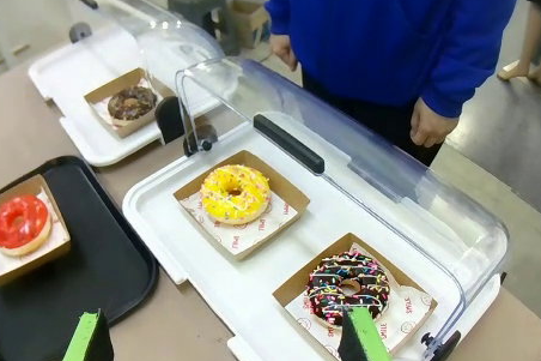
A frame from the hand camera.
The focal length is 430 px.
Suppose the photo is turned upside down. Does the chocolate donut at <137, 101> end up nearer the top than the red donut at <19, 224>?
no
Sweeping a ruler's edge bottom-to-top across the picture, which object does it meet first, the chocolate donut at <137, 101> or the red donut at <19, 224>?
the red donut
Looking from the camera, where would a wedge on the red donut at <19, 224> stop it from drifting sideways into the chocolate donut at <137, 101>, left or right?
right
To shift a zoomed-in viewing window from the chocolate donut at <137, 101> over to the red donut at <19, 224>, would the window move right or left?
left
